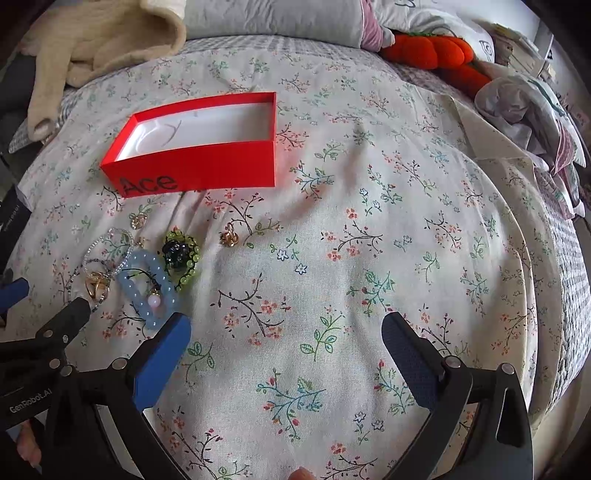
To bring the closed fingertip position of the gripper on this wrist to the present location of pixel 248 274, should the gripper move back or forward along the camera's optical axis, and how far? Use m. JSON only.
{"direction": "forward", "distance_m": 0.044}

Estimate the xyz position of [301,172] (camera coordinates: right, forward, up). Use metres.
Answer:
(0.013, 0.225, 0.080)

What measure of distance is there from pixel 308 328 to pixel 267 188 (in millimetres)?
134

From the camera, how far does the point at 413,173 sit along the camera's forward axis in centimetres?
24.1

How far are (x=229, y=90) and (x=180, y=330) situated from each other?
1.366 feet

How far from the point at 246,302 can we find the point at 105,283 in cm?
14.2

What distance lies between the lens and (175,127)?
21.0 centimetres

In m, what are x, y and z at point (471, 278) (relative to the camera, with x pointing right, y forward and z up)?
(0.197, 0.185, -0.031)

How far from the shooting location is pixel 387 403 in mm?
130

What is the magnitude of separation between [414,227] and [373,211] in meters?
0.048

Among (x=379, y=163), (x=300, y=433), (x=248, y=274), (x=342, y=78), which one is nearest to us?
(x=300, y=433)

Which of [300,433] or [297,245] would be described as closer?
[300,433]

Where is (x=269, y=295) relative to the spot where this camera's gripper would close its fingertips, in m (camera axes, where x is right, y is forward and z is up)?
(-0.016, 0.038, 0.002)

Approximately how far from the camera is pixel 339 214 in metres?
0.201

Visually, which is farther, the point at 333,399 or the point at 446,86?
the point at 446,86

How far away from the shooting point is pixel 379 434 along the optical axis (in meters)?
0.117

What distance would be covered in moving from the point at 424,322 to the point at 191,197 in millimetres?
250

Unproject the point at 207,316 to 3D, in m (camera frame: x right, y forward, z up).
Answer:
(-0.060, 0.153, -0.048)

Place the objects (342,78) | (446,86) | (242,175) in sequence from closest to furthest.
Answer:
(242,175), (342,78), (446,86)

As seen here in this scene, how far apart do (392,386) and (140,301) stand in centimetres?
21.5

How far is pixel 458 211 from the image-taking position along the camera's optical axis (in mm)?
222

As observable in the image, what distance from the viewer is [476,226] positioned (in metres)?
0.216

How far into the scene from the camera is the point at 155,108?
0.196m

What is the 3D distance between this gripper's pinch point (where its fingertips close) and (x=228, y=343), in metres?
0.053

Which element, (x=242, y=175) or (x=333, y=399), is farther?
(x=242, y=175)

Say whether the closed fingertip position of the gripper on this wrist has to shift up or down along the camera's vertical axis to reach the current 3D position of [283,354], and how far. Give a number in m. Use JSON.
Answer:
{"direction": "down", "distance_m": 0.035}

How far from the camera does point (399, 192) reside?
0.224m
